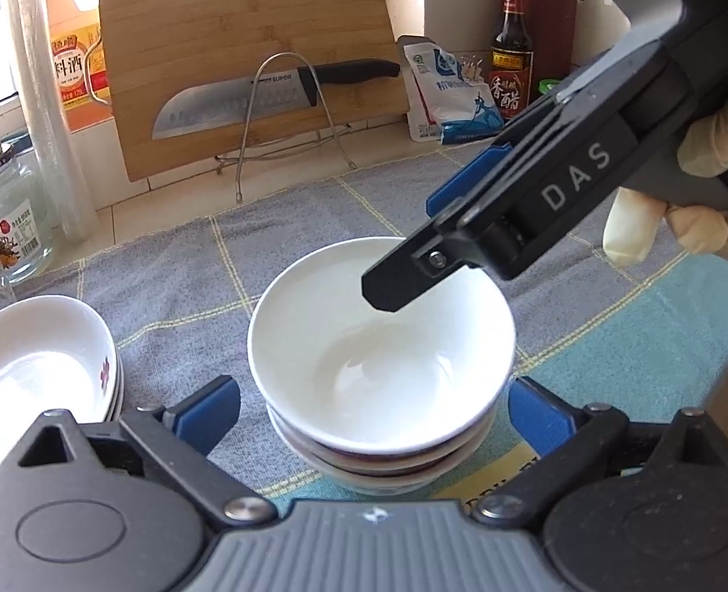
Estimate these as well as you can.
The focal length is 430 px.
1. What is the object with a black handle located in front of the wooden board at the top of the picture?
A kitchen knife
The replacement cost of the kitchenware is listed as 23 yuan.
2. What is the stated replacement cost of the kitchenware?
The stated replacement cost is 23 yuan.
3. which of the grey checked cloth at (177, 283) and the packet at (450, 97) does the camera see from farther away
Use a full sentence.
For the grey checked cloth at (177, 283) versus the packet at (450, 97), the deeper object is the packet.
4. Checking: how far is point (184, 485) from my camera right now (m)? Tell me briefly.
Point (184, 485) lies at roughly 0.068 meters from the camera.
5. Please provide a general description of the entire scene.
A stack of white bowls stands on a grey and teal cloth with yellow lines, with black gripper parts bearing blue pads around it. Behind the bowls, a knife is positioned in front of a wooden board, alongside packaged goods and a dark bottle. A gloved hand is visible at the right, and further white bowls are at the left.
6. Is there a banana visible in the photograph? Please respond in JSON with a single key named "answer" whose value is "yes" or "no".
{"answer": "no"}
